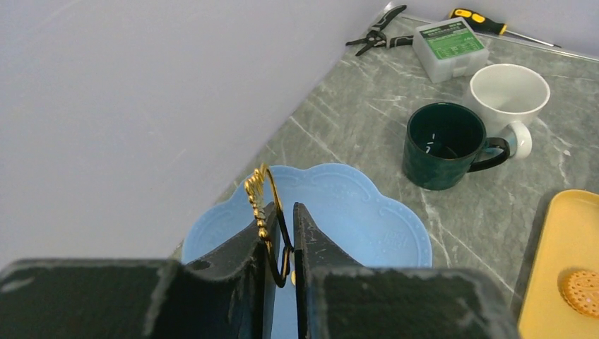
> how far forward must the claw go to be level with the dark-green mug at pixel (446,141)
I'd say 21.7cm.
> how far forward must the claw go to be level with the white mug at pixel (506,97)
I'd say 26.0cm.
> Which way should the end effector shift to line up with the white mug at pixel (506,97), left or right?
Right, no doubt.
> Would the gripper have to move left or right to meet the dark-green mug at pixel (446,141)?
Right, that's it.
